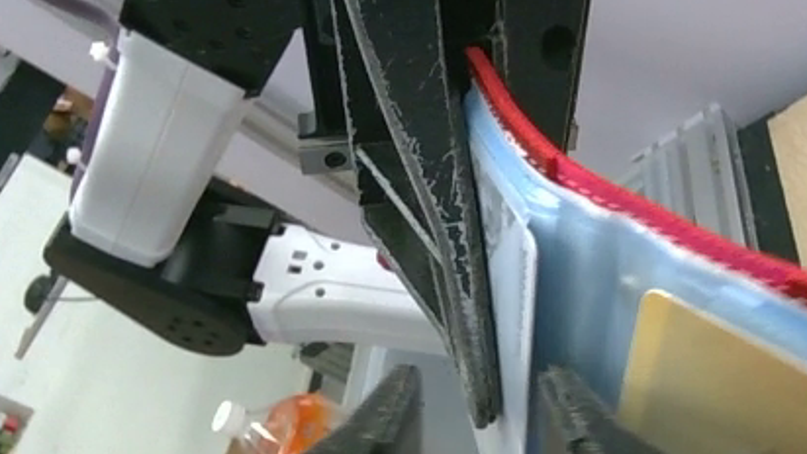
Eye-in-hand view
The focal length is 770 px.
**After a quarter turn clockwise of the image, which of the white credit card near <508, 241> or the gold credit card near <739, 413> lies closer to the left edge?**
The gold credit card

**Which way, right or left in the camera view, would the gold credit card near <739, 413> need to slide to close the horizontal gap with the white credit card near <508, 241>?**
Left

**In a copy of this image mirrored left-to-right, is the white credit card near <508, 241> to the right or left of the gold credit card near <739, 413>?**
Right

